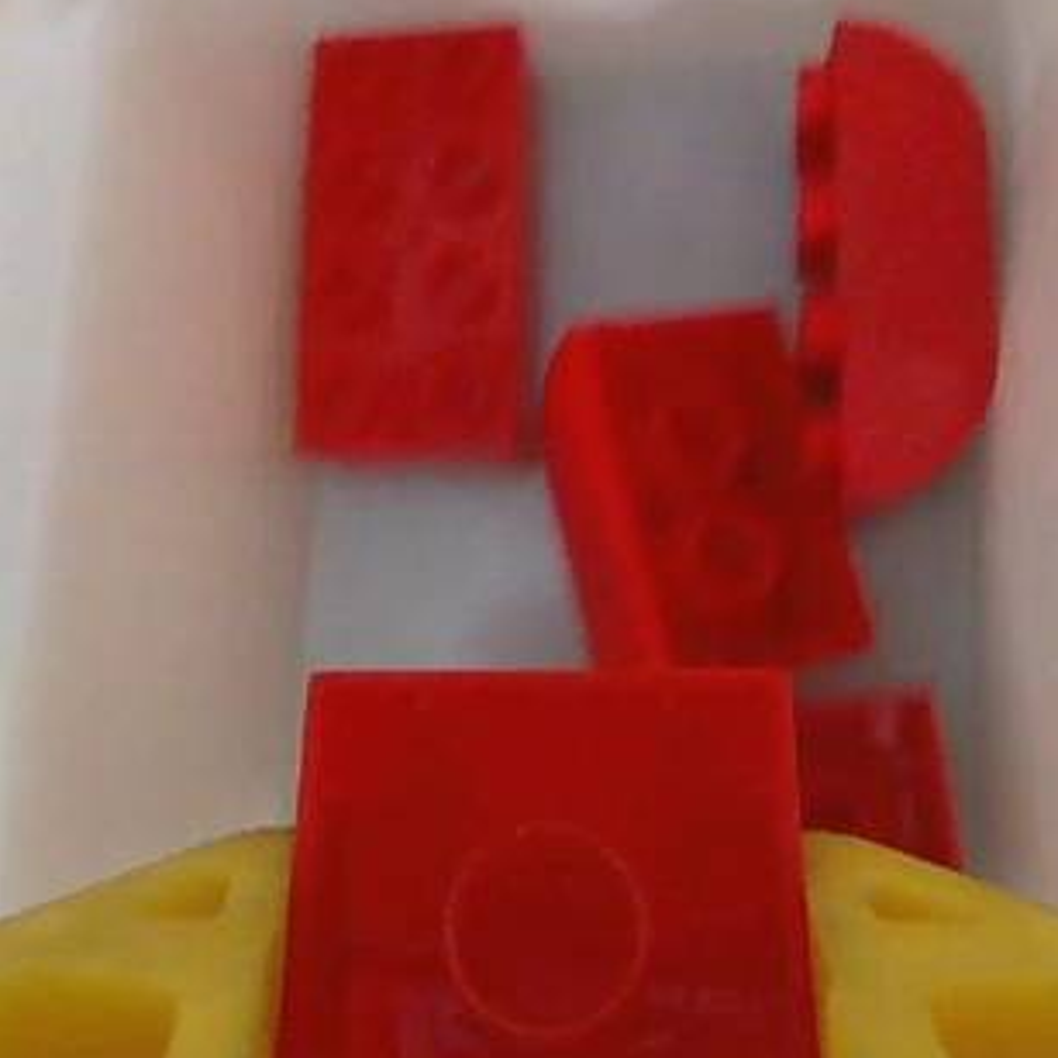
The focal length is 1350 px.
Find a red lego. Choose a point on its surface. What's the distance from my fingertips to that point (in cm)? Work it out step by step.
Where the fingertips would meet: at (564, 902), depth: about 9.3 cm
Red lego: at (549, 1025), depth: about 6.6 cm
Ahead = object depth - fingertip depth = 6.6 - 9.3 = -2.7 cm
Right of the fingertips: about -0.1 cm
Down from the fingertips: about -0.4 cm
Distance = sqrt(ahead^2 + right^2 + down^2) = sqrt((-2.7)^2 + (-0.1)^2 + (-0.4)^2) = 2.7 cm
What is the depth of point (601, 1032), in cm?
6.6
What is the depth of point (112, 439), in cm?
14.2
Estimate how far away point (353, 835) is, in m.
0.069
